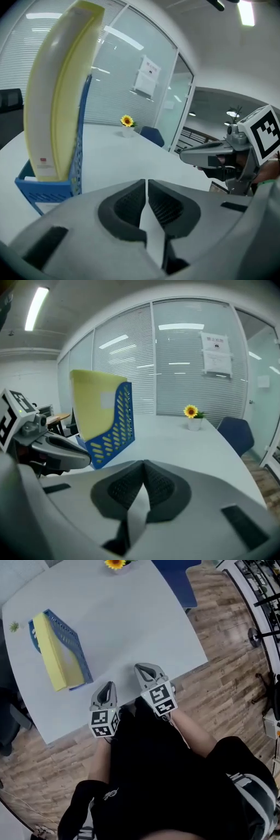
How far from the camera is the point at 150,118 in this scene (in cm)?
128.6

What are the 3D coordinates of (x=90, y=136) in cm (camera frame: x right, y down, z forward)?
(-33.9, -2.4, 52.6)

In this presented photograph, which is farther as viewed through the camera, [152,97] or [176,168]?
[152,97]

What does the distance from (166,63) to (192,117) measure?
3.51 m

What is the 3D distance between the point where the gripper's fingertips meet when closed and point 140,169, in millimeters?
250

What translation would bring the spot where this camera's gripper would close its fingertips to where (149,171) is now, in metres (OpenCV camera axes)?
(0.023, 0.088, 0.238)

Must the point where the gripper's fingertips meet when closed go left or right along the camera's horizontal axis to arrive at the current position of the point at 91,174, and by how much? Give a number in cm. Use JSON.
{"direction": "left", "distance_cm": 18.2}

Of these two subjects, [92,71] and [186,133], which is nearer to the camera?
[92,71]

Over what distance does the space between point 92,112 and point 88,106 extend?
72mm

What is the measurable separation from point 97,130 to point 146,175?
22.16 inches

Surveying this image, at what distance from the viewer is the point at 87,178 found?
225 millimetres

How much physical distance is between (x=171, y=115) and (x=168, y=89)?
0.56 meters

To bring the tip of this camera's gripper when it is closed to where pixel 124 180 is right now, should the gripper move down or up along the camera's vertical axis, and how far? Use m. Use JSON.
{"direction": "down", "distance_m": 0.088}

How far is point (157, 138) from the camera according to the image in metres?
1.15

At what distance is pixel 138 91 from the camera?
970mm

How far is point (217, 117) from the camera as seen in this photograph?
9.060 ft

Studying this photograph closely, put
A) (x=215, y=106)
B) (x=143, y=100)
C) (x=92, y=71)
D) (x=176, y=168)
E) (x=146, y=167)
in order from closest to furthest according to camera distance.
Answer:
(x=146, y=167) → (x=176, y=168) → (x=92, y=71) → (x=143, y=100) → (x=215, y=106)

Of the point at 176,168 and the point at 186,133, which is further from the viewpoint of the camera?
the point at 186,133

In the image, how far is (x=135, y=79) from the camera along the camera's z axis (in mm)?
881

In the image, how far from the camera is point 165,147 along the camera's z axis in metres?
2.07

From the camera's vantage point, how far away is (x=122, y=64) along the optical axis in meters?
0.72

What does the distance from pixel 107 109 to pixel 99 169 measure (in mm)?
759

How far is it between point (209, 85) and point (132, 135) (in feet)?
7.97

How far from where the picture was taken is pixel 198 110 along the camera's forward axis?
3361mm

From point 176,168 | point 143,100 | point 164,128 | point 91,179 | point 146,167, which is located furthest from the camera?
point 164,128

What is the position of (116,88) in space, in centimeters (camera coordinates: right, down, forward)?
(-26.9, -56.6, 81.2)

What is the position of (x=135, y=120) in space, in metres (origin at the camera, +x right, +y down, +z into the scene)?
(-0.059, -0.279, 1.134)
